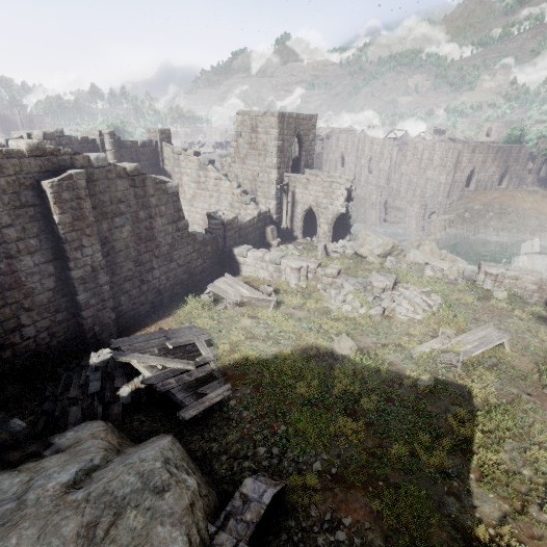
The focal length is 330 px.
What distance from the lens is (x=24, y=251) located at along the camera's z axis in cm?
1111

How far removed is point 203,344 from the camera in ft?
43.2

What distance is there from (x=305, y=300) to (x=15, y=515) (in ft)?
43.3

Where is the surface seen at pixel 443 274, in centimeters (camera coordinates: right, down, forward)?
(1053, 6, 2006)

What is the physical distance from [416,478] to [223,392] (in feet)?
20.0

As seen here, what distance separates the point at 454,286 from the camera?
1795cm

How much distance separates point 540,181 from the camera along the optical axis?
52846mm

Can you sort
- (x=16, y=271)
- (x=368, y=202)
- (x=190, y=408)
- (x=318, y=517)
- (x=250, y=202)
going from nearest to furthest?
1. (x=318, y=517)
2. (x=190, y=408)
3. (x=16, y=271)
4. (x=250, y=202)
5. (x=368, y=202)

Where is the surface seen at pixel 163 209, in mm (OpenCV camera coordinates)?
(-5056, -2930, 15980)

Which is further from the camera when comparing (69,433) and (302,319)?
(302,319)

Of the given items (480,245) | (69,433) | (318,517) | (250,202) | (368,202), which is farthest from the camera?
(368,202)

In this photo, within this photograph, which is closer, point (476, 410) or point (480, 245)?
point (476, 410)

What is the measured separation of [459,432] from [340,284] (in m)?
10.0

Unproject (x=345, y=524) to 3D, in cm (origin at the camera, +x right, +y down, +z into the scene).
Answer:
(157, 542, 679)

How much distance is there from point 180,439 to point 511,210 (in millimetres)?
46728

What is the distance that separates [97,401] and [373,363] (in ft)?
29.8

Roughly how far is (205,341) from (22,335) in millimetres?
6079

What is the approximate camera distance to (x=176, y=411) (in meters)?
10.3

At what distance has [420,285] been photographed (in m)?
17.7

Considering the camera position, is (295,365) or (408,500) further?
(295,365)

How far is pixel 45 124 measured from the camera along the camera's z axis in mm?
81639

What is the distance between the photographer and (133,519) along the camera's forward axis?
575 centimetres

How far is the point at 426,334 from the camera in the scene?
541 inches
